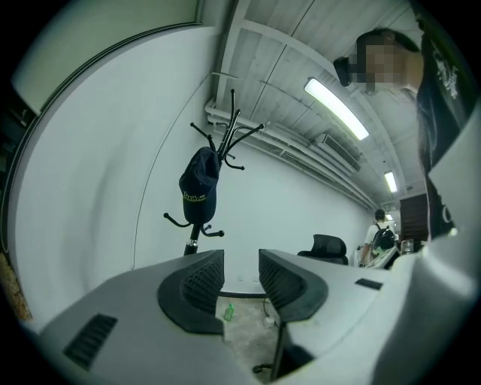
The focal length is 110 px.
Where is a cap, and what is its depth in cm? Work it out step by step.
Location: (198, 182)
Endpoints: (179, 183), (216, 187)
Apparent span = sqrt((216 - 179)^2 + (187 - 183)^2) = 37 px
Actual span: about 12.8 cm
Distance = focal length * actual span / apparent span = 110 * 12.8 / 37 = 38.1 cm
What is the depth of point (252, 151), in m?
1.985
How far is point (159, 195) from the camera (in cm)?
109.0
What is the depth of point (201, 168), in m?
0.364
